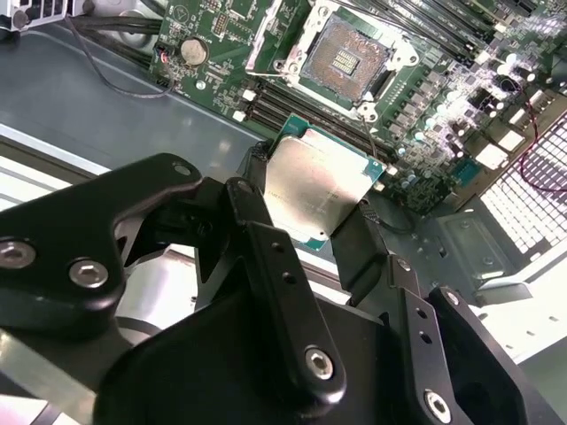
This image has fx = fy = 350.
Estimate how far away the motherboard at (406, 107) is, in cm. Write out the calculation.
Actual size ≈ 28.8 cm
Edge pixels: (204, 107), (545, 107)
Apparent size = 545 - 204 = 341 px
Distance from the camera = focal length · actual size / apparent size = 350 · 28.8 / 341 = 29.6 cm
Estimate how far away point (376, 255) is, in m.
0.127
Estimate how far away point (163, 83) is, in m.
0.299
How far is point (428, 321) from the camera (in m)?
0.092
